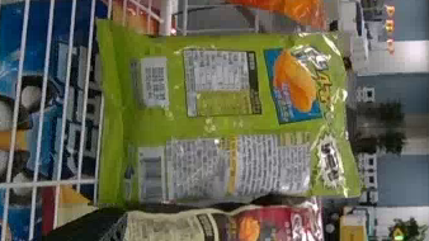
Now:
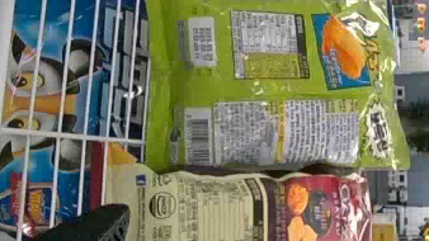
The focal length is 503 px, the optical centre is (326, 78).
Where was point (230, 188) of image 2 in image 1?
[182, 225]
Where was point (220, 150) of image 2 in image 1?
[173, 186]
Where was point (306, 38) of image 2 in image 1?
[258, 74]
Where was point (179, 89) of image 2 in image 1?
[132, 128]
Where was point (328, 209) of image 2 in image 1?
[279, 240]
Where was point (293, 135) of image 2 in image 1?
[245, 169]
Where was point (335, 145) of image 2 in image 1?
[287, 177]
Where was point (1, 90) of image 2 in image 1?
out of view
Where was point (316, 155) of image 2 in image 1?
[268, 187]
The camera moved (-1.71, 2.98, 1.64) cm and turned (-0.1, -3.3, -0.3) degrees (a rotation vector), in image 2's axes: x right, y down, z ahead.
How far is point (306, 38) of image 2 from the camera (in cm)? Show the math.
Match in image 1: (258, 74)
Lens distortion: small
With the camera's turn undone = (258, 74) rotated by (0.1, 3.3, 0.3) degrees = (287, 73)
Shift in y = 73 − 38 = 35 px
Pixels from centre = 73 − 78 = -5 px
Depth = (focal length × move down − pixels from centre × move ahead) ÷ shift = (503 × 2.98 − (-5) × 1.64) ÷ 35 = (1498.94 − (-8.2)) ÷ 35 = 1507.14 ÷ 35 = 43.1 cm
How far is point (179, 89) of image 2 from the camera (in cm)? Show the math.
Match in image 1: (132, 128)
Lens distortion: small
With the camera's turn undone = (132, 128) rotated by (0.1, 3.3, 0.3) degrees = (164, 125)
Shift in y = 125 − 89 = 36 px
Pixels from centre = 125 − 78 = 47 px
Depth = (focal length × move down − pixels from centre × move ahead) ÷ shift = (503 × 2.98 − 47 × 1.64) ÷ 36 = (1498.94 − 77.08) ÷ 36 = 1421.86 ÷ 36 = 39.5 cm
